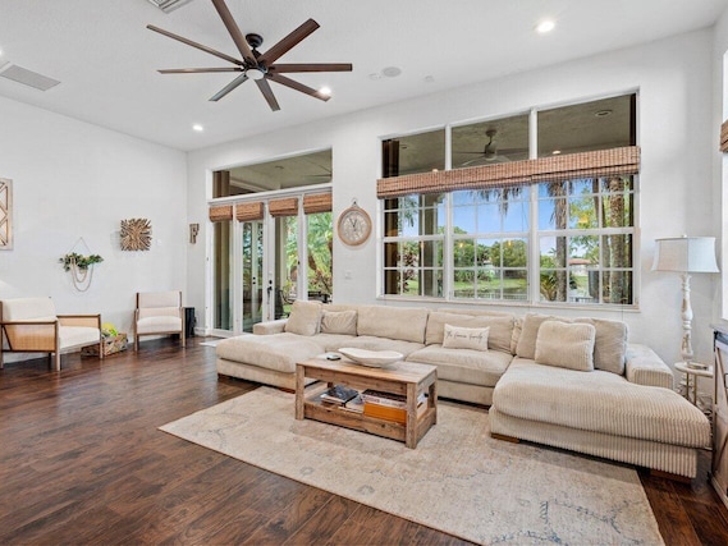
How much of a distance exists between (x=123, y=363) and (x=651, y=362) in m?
5.67

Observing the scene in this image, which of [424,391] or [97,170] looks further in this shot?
[97,170]

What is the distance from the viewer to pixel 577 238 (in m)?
4.15

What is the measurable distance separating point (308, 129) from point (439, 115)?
202 cm

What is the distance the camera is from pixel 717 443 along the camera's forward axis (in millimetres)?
2214

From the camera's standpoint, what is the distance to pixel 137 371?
14.8 feet

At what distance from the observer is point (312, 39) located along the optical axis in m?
3.65

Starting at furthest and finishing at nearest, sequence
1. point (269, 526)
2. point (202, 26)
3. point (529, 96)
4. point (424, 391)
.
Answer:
point (529, 96) → point (202, 26) → point (424, 391) → point (269, 526)

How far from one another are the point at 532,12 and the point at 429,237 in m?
2.50

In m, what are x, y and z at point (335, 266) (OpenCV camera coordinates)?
(-0.41, -0.09, 5.54)

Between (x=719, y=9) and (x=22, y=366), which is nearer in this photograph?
(x=719, y=9)

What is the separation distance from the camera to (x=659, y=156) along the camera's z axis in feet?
12.1

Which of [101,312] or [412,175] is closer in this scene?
[412,175]

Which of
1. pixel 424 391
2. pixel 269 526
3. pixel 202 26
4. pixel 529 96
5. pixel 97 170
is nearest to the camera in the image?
pixel 269 526

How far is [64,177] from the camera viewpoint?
5.41 meters

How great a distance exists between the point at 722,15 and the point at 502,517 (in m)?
4.38

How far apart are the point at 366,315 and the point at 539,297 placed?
1.97 m

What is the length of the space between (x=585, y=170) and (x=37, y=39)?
216 inches

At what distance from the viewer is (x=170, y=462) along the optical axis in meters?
2.41

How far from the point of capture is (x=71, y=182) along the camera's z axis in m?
5.47

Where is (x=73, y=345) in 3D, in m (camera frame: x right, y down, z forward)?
(-3.65, 0.91, 4.72)

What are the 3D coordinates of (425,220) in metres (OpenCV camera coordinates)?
(0.79, -0.68, 5.00)

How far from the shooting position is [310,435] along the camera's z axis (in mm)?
2796
